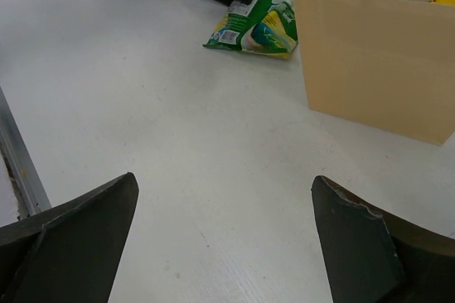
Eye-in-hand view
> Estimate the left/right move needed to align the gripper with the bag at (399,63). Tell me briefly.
For the bag at (399,63): 12.7 cm to the right.
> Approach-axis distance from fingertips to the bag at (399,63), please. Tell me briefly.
About 12.2 cm, forward only.
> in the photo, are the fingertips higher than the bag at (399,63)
No.
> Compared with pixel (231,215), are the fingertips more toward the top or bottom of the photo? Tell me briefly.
The fingertips are nearer the top of the photo than pixel (231,215).
